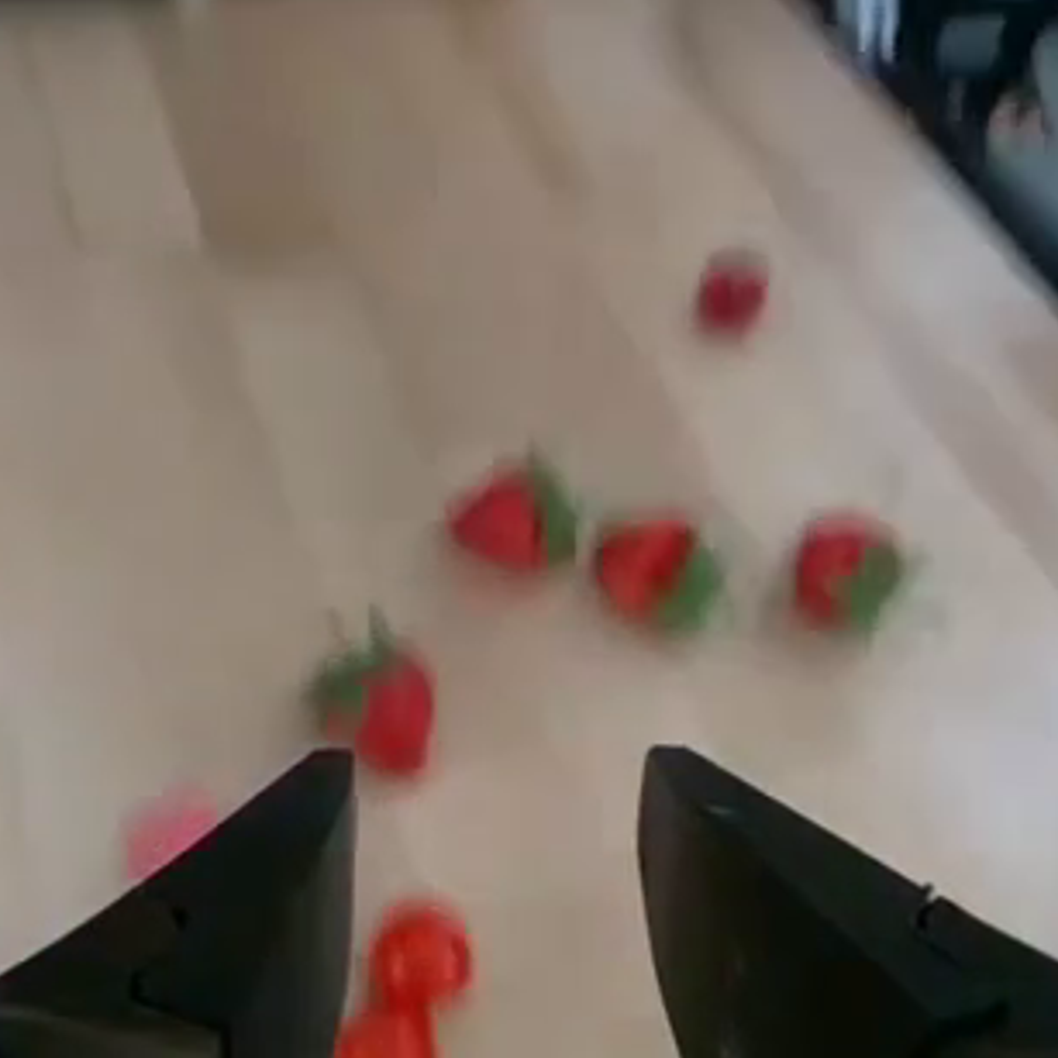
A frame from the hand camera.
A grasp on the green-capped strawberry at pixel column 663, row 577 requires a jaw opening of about 35 mm.
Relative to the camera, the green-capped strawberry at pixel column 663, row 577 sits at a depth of 320 mm.
